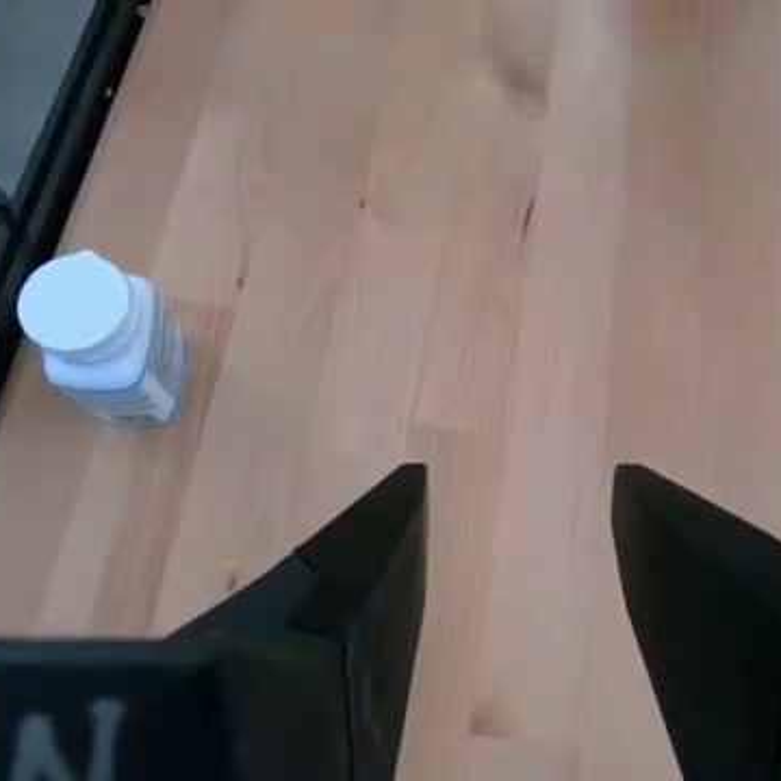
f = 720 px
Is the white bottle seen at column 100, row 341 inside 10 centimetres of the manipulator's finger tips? Nope
